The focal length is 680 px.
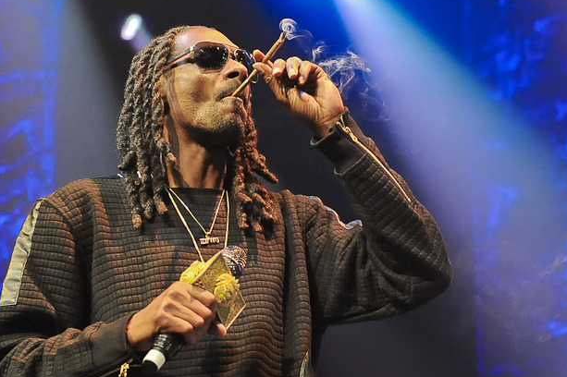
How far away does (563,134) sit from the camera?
3.44 m

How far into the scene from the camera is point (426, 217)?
1.94m

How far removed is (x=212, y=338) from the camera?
1813 millimetres

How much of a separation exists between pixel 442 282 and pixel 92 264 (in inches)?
38.6

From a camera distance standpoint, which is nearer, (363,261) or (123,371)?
(123,371)

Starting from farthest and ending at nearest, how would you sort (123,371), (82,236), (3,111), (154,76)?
(3,111) > (154,76) > (82,236) > (123,371)

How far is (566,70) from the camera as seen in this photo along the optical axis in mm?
3505

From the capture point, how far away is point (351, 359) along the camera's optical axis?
310cm

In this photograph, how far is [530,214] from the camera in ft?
11.2

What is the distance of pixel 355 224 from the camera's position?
2216 millimetres

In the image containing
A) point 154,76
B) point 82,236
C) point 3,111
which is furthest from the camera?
point 3,111

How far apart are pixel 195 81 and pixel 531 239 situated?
2.02 metres

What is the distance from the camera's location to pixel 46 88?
10.3 feet

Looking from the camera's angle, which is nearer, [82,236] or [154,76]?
[82,236]

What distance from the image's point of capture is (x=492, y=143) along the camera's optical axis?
3.54 meters

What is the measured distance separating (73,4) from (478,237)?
2287 millimetres

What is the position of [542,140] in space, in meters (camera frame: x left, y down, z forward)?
(-1.30, -0.24, 3.47)

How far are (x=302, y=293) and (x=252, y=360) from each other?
10.2 inches

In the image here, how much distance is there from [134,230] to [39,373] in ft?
1.58

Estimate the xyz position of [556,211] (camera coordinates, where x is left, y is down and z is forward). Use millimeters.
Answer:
(-1336, 111, 3384)

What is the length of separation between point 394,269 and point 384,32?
197cm

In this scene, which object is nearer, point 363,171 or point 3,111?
point 363,171

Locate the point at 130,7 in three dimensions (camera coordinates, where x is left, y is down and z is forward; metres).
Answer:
(0.73, -0.86, 3.24)
